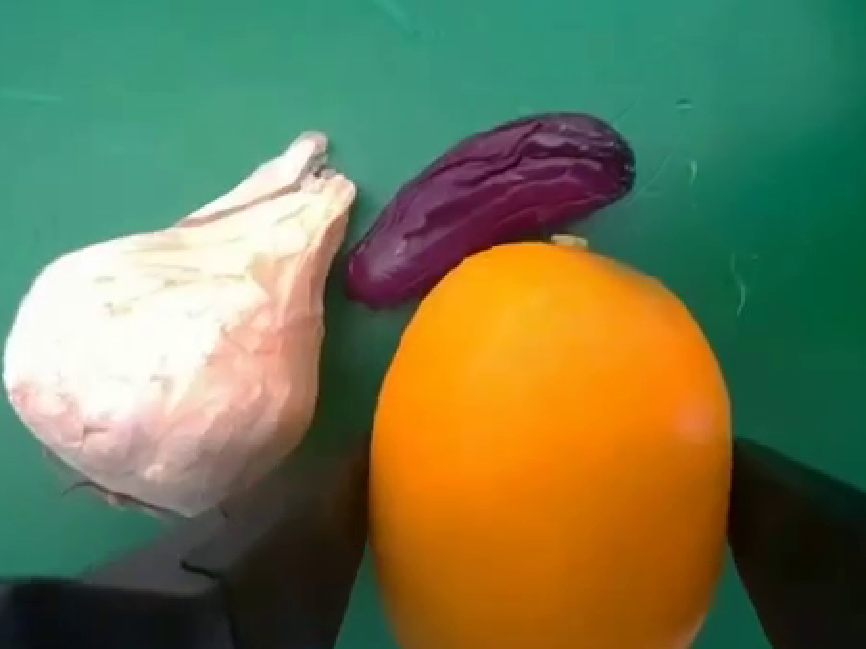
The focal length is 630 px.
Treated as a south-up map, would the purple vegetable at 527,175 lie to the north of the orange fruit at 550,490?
no
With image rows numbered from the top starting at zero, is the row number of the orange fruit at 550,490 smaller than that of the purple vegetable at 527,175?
no
